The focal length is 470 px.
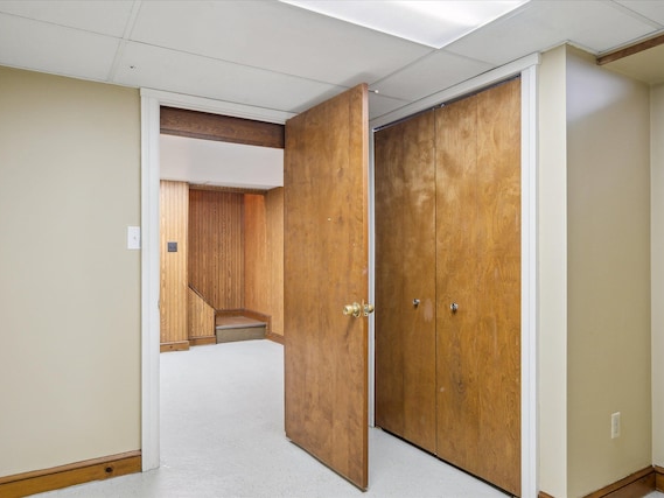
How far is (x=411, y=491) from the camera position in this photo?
2355mm

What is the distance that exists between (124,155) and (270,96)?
876 mm

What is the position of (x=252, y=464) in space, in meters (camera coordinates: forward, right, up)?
(2.66, -0.45, -1.23)

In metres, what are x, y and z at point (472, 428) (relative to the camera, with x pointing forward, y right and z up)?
(2.48, 0.74, -0.95)

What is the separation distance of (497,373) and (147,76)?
233cm

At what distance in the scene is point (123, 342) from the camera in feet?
8.34

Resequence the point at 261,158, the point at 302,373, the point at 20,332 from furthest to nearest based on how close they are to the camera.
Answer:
the point at 261,158 > the point at 302,373 > the point at 20,332

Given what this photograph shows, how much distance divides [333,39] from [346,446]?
2.00 meters

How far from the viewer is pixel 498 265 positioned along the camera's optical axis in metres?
2.35

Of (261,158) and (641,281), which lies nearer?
(641,281)

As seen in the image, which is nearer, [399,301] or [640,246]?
[640,246]

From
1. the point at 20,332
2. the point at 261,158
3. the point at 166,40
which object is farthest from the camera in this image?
the point at 261,158

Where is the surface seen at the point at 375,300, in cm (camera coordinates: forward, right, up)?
(319, 30, -35)

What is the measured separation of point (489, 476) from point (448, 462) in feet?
0.95

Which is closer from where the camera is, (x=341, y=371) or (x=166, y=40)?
(x=166, y=40)

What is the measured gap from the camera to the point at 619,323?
2.30 meters

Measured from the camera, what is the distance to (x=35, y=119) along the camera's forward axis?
234 cm

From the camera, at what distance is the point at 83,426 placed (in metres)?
2.43

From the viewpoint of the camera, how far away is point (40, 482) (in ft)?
7.56

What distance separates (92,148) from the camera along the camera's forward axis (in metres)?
2.47

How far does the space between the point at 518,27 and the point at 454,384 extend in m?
1.79

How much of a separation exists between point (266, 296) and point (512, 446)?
4903mm

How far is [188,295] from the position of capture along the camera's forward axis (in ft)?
20.1
